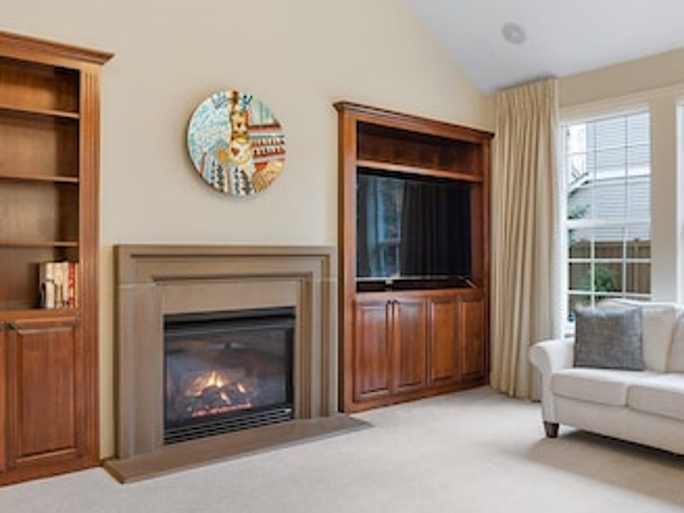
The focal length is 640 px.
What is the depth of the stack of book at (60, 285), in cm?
354.9
